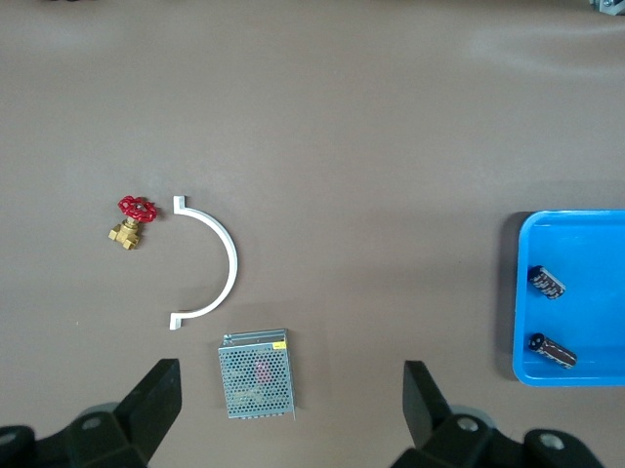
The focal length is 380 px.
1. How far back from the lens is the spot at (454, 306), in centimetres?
58cm
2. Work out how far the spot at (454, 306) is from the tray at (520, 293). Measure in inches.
4in
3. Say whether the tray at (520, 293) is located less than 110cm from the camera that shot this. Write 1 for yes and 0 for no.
1
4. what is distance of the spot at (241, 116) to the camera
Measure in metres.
0.55m
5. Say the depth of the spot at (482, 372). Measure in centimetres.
59cm
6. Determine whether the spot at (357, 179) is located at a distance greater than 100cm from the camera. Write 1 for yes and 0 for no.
0
